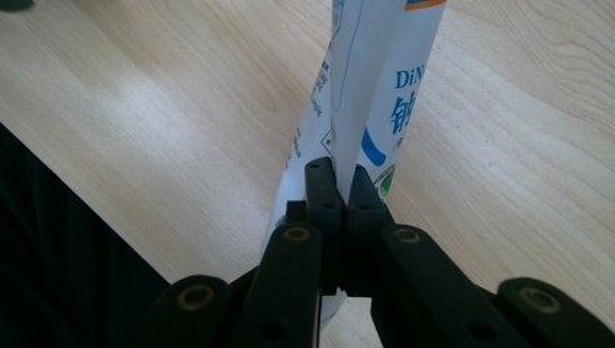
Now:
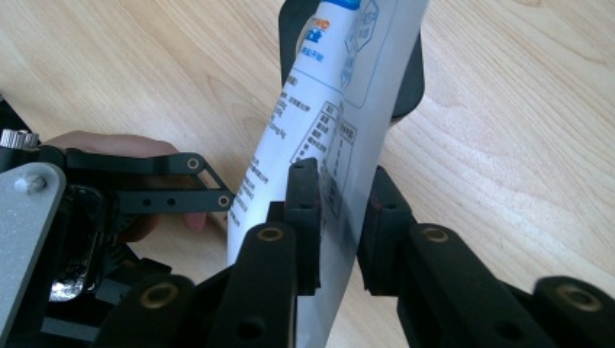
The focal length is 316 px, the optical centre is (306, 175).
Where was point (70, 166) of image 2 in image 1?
out of view
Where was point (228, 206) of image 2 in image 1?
moved
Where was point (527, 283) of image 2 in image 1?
[447, 116]
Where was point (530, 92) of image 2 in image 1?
out of view
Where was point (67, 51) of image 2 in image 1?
out of view
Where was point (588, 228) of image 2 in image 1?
[518, 46]
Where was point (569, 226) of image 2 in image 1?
[496, 46]
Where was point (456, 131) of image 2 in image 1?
out of view
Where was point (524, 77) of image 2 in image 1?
out of view
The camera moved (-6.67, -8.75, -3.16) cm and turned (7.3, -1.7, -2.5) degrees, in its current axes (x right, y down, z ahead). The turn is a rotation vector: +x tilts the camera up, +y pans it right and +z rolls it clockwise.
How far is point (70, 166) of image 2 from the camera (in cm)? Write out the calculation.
Same point in image 1: out of view, so can't triangulate
Estimated depth: about 12.9 cm
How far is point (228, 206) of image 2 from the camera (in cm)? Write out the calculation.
Same point in image 1: it moved, so can't triangulate
Estimated depth: about 15.1 cm
